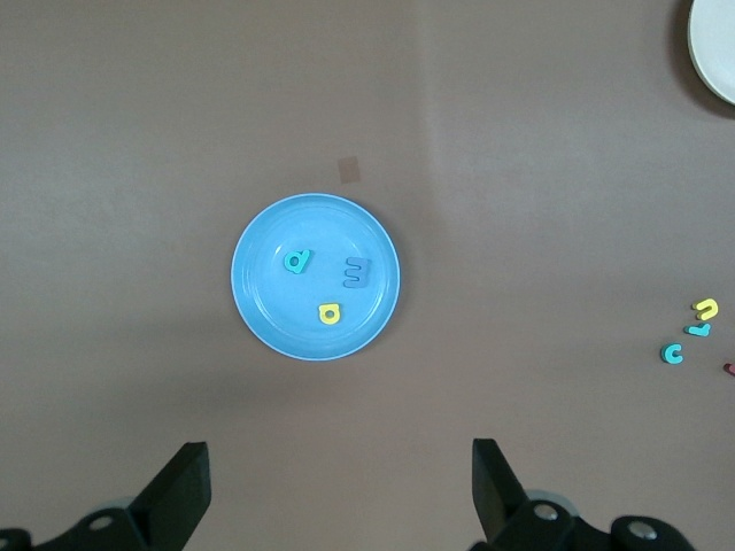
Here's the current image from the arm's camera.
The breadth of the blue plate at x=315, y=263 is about 20 cm.
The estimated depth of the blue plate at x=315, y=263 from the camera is 54 cm.
